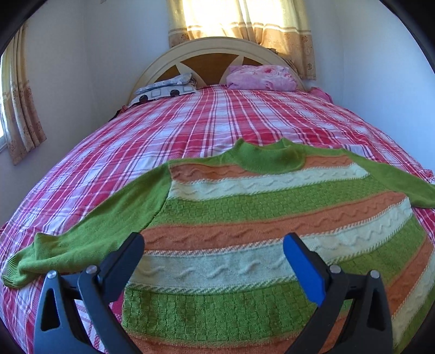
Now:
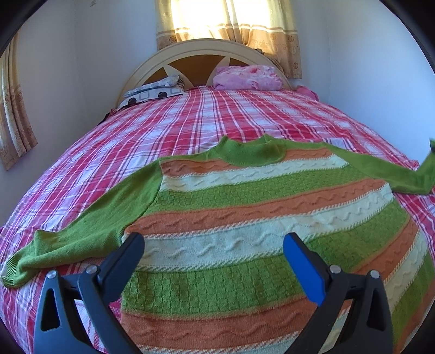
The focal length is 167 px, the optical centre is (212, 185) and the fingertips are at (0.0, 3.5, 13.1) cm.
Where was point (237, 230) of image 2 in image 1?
[253, 252]
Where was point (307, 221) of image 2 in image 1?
[330, 242]
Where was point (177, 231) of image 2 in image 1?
[186, 248]
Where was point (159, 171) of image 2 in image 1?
[168, 175]
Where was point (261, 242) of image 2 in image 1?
[280, 265]
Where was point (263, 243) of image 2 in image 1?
[281, 267]
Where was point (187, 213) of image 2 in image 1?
[197, 227]
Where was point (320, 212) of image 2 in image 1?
[343, 231]
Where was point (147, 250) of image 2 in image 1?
[151, 268]
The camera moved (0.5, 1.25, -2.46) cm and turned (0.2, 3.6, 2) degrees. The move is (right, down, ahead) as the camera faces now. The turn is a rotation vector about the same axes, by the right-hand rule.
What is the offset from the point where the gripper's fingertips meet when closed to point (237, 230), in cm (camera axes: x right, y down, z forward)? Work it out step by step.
Same point in image 1: (253, 252)
Lens distortion: too large to triangulate
Estimated depth ≈ 16.5 cm
Right of the camera ≈ 2.6 cm
Down from the camera ≈ 4.6 cm
Offset = (right, down, depth) − fingertips = (2.6, 4.6, 16.5) − (0.0, 3.5, 13.1) = (2.6, 1.1, 3.4) cm
Between the fingers? no
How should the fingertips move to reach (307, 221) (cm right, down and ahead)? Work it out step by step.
Same point in image 1: (330, 242)
Lens distortion: too large to triangulate
Estimated depth ≈ 15.4 cm
Right of the camera ≈ 10.2 cm
Down from the camera ≈ 3.8 cm
Offset = (right, down, depth) − fingertips = (10.2, 3.8, 15.4) − (0.0, 3.5, 13.1) = (10.2, 0.3, 2.3) cm
Between the fingers? no
